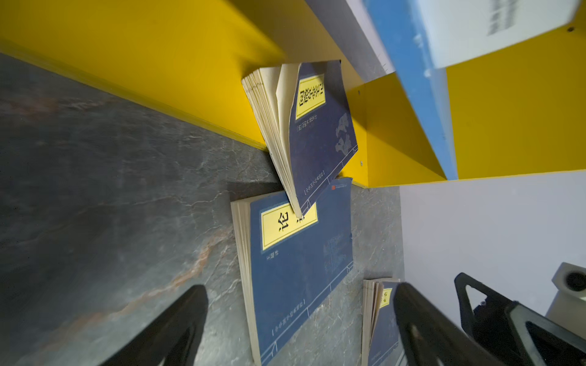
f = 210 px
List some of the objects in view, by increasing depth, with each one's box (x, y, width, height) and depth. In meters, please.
blue book: [242, 60, 116, 158]; 0.198 m
blue book: [231, 178, 122, 188]; 0.203 m
blue book: [361, 278, 39, 88]; 0.372 m

